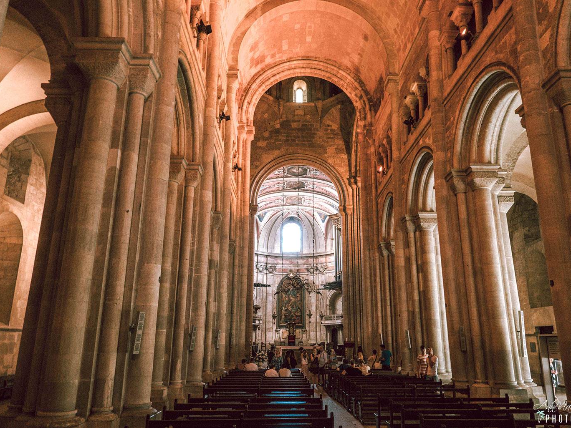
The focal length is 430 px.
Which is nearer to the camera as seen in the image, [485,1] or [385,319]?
[485,1]

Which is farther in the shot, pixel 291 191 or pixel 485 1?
pixel 291 191

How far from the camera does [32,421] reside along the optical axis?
5.34 metres

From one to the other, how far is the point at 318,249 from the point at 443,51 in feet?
108

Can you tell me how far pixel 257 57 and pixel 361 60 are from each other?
5.30 metres

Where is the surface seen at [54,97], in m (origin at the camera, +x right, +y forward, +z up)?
(-3.84, 7.28, 1.94)

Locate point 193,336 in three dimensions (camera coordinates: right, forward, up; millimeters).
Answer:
(-2490, 11688, -3296)

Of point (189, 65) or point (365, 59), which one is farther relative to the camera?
point (365, 59)

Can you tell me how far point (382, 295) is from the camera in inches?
806

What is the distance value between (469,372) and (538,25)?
7.78 m

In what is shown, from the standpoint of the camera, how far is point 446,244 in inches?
456

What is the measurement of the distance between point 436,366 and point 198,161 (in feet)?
30.2

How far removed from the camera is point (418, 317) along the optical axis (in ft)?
51.0

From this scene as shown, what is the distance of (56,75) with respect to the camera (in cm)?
736

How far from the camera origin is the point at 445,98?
1241 centimetres

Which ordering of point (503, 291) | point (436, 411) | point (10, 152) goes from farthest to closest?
1. point (10, 152)
2. point (503, 291)
3. point (436, 411)

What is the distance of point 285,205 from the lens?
43800 mm

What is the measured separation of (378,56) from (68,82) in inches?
619

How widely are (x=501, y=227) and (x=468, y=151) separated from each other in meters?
2.24

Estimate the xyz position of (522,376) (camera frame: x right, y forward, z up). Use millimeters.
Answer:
(5715, 10187, -3913)

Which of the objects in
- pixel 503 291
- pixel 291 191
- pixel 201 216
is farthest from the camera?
pixel 291 191

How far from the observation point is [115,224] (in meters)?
6.70

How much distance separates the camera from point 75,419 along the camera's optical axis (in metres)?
5.50
